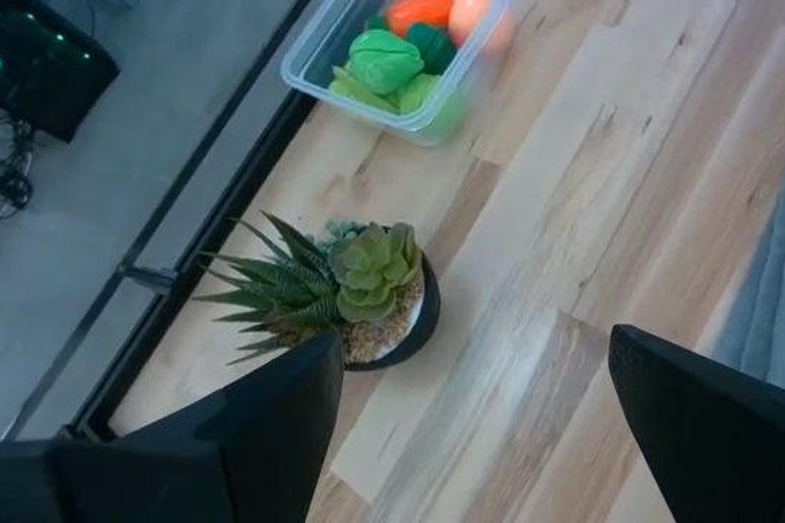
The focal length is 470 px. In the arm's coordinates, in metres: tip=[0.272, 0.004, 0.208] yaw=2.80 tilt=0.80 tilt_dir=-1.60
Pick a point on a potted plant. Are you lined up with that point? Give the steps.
Potted plant: at (346, 284)
Where the gripper would land, going straight down: (552, 422)
Gap right in the picture ≈ -0.115 m
Gap up in the picture ≈ 0.082 m
Picture right, in the arm's axes = (cos(yaw), sin(yaw)) = (cos(2.80), sin(2.80)) = (-0.942, 0.335)
Picture up, in the arm's axes = (-sin(yaw), cos(yaw)) = (-0.335, -0.942)
Move = gap right × picture right + gap up × picture up = -0.115 × (-0.942, 0.335) + 0.082 × (-0.335, -0.942) = (0.081, -0.116) m
New position = tip + move = (0.272, 0.004) + (0.081, -0.116) = (0.353, -0.112) m
Length of the move = √(0.081² + (-0.116)²) = 0.141 m
Lined up (within 0.02 m)? 0.141 ≥ 0.02, so no
